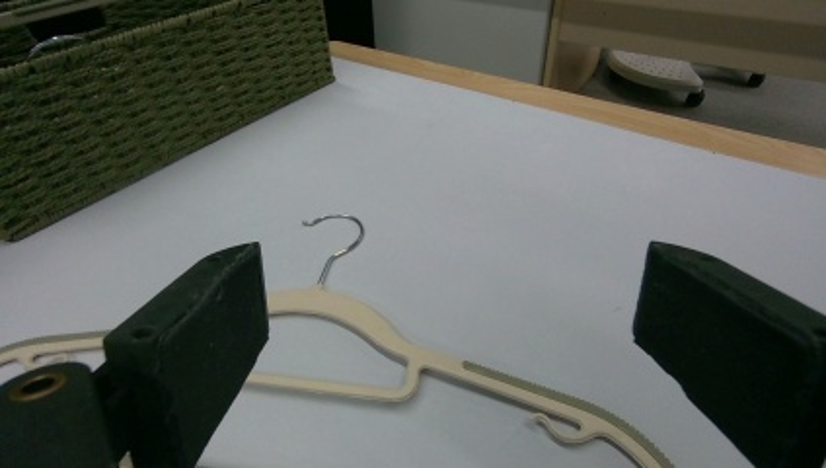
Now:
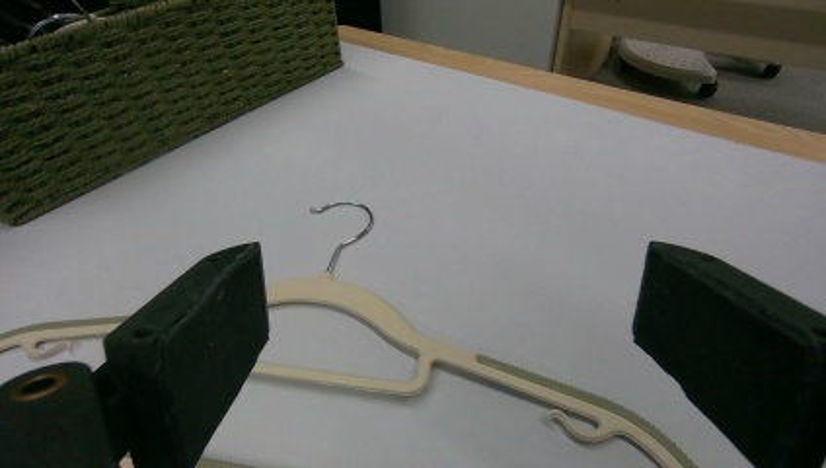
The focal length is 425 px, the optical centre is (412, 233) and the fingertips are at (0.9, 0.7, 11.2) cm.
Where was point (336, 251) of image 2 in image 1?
[328, 263]
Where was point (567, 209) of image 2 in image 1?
[556, 220]
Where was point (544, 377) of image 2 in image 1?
[528, 382]
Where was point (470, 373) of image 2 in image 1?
[456, 379]
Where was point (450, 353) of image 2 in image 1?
[438, 360]
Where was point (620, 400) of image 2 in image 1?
[601, 403]
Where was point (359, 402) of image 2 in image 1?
[350, 409]
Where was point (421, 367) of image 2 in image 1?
[410, 374]
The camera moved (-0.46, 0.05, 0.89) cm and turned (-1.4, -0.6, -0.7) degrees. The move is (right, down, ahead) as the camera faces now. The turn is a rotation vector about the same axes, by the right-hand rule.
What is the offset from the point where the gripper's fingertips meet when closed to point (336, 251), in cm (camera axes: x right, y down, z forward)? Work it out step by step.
In image 1: (328, 263)
Lens distortion: small
With the camera's turn undone = (328, 263) rotated by (1.4, 0.6, 0.7) degrees = (332, 252)
Parallax in x = 332 − 336 = -4 px, too small to triangulate
Depth ≈ 29.5 cm
Right of the camera = (x − centre x) × depth ÷ focal length = (336 − 412) × 29.5 ÷ 425 = -5.3 cm
Down from the camera = (y − centre y) × depth ÷ focal length = (251 − 233) × 29.5 ÷ 425 = 1.2 cm
From the fingertips = (right, down, depth) − fingertips = (-5.3, 1.2, 29.5) − (0.9, 0.7, 11.2) = (-6.2, 0.5, 18.3) cm
Between the fingers? no
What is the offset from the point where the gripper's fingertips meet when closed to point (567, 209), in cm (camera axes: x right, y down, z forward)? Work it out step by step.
In image 1: (556, 220)
Lens distortion: small
With the camera's turn undone = (556, 220) rotated by (1.4, 0.6, 0.7) degrees = (561, 211)
Parallax in x = 561 − 567 = -6 px, too small to triangulate
Depth ≈ 31.6 cm
Right of the camera = (x − centre x) × depth ÷ focal length = (567 − 412) × 31.6 ÷ 425 = 11.5 cm
Down from the camera = (y − centre y) × depth ÷ focal length = (209 − 233) × 31.6 ÷ 425 = -1.8 cm
From the fingertips = (right, down, depth) − fingertips = (11.5, -1.8, 31.6) − (0.9, 0.7, 11.2) = (10.6, -2.5, 20.4) cm
Between the fingers? no
